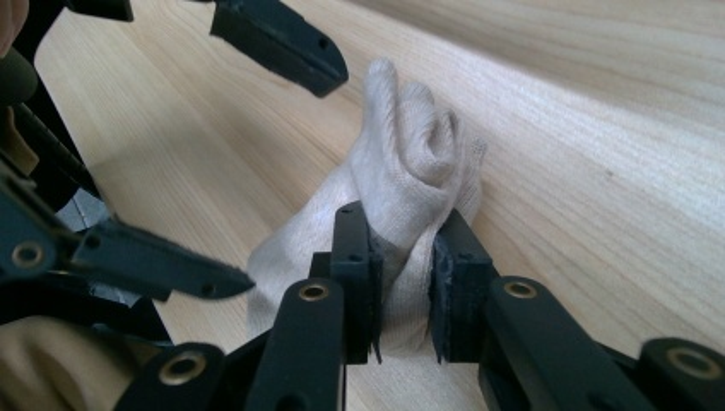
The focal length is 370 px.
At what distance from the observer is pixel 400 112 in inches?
3.17

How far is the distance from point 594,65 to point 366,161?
0.09m

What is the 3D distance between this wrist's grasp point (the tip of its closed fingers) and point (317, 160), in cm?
6.2

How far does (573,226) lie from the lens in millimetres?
109

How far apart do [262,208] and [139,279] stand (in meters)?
0.08

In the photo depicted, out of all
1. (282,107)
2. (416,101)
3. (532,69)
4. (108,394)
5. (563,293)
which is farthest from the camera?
(108,394)

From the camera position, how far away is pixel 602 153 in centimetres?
11.1

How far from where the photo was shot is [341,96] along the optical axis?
0.17 metres

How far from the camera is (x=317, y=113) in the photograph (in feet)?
0.55

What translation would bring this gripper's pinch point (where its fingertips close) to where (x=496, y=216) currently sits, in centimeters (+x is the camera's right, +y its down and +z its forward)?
(3.5, -0.3, 0.8)

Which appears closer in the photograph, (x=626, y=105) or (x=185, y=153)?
(x=626, y=105)

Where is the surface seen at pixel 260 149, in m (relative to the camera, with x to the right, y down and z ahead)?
(-0.048, -0.027, 0.178)

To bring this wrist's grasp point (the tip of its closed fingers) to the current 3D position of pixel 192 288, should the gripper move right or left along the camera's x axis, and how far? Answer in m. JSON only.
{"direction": "left", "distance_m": 0.051}

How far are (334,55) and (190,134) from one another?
0.432 feet

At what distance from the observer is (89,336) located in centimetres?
23.7

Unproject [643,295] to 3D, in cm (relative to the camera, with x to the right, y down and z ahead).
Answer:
(7.5, 2.4, 9.8)

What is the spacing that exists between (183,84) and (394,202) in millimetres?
202

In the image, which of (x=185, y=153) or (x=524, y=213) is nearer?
(x=524, y=213)

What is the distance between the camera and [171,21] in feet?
0.84

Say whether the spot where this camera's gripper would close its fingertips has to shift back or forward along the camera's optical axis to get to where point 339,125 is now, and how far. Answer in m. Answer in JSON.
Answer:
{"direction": "forward", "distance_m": 0.048}

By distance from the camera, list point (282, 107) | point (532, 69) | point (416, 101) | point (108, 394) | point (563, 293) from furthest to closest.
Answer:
point (108, 394), point (282, 107), point (532, 69), point (563, 293), point (416, 101)

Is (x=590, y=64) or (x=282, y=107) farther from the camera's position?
(x=282, y=107)

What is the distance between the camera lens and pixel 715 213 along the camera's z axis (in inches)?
3.77

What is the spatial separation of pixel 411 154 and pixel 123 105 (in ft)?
0.83

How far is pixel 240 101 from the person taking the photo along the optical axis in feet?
0.64

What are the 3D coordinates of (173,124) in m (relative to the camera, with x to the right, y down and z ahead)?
(-0.111, -0.048, 0.218)
